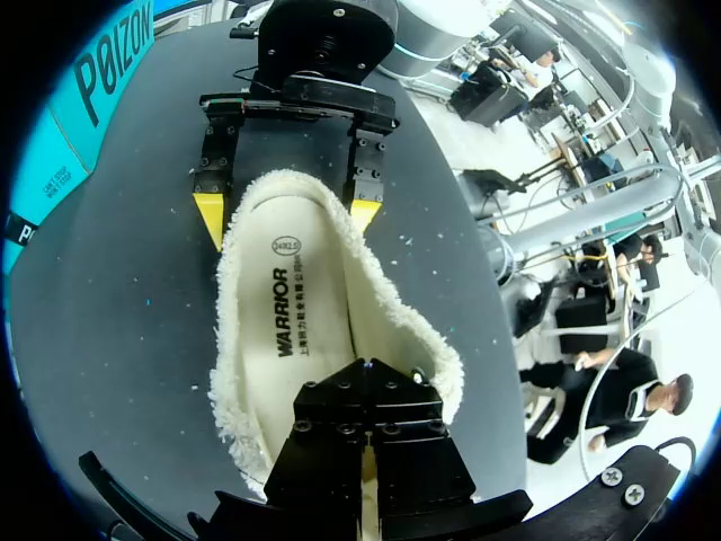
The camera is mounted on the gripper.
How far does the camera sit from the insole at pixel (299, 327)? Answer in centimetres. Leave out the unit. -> 13.3
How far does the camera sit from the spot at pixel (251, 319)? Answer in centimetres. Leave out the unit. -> 12.5
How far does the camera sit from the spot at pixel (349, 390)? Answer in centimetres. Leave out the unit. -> 8.3
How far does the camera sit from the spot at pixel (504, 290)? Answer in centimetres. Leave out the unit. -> 87.6
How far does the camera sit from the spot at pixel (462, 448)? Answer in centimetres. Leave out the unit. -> 18.9
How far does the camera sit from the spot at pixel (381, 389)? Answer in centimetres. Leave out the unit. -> 8.2
